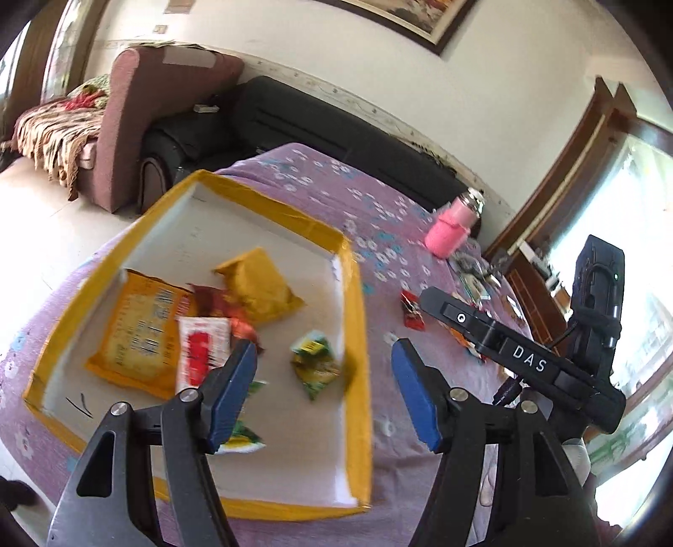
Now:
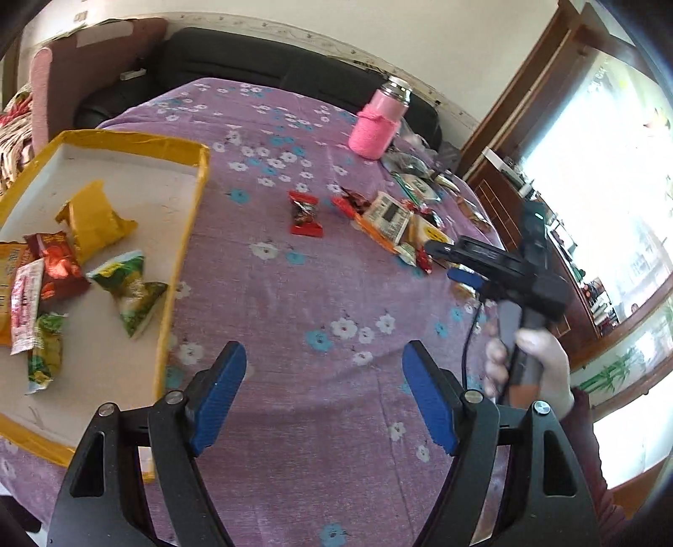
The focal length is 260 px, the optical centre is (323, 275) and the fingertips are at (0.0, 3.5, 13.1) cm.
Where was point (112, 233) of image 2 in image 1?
[282, 306]
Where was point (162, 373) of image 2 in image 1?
[370, 441]
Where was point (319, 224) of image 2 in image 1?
[421, 321]
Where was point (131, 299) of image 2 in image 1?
[324, 374]
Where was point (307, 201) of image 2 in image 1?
[412, 299]
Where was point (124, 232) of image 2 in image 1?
[291, 306]
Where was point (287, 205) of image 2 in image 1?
[399, 301]
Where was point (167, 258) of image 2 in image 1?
[334, 339]
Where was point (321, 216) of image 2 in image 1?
[420, 313]
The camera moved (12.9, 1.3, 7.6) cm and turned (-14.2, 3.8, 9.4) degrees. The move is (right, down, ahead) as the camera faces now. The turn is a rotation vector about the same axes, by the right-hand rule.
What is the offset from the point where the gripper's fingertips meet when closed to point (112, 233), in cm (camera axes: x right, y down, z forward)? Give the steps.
Match in image 1: (282, 306)
Lens distortion: too large to triangulate
Depth ~ 16.6 cm
Right of the camera ~ -18.2 cm
Down from the camera ~ -3.6 cm
Offset = (right, down, depth) - fingertips = (-18.2, -3.6, 16.6) - (0.0, 3.5, 13.1) = (-18.2, -7.1, 3.5) cm
If I closed now, would that point be between the fingertips? no
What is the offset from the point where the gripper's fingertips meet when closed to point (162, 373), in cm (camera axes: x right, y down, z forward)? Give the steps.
Match in image 1: (370, 441)
Lens distortion: too large to triangulate
Depth ~ 12.1 cm
Right of the camera ~ -9.3 cm
Down from the camera ~ 5.6 cm
Offset = (right, down, depth) - fingertips = (-9.3, 5.6, 12.1) - (0.0, 3.5, 13.1) = (-9.3, 2.1, -1.0) cm
If I closed now, would that point be between the fingertips? no
